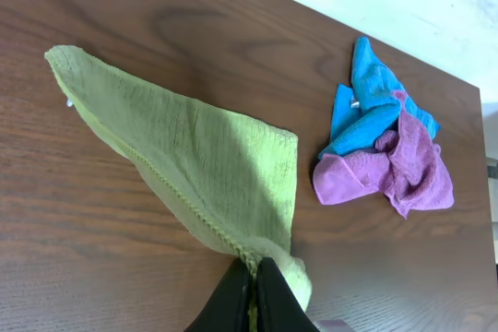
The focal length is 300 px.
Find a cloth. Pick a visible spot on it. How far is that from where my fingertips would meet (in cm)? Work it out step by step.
Where the fingertips would meet: pixel (247, 272), depth ≈ 9.5 cm
Cloth: pixel (203, 157), depth ≈ 32.0 cm
Ahead = object depth − fingertip depth = 32.0 − 9.5 = 22.5 cm
Right of the fingertips ≈ -5.0 cm
Down from the fingertips ≈ -4.3 cm
Total distance = √(ahead² + right² + down²) = √(22.5² + (-5.0)² + (-4.3)²) = 23.4 cm
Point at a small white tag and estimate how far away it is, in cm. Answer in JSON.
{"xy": [69, 103], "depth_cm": 27.0}
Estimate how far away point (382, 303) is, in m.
0.466
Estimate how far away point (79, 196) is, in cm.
26.9
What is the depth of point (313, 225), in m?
0.408
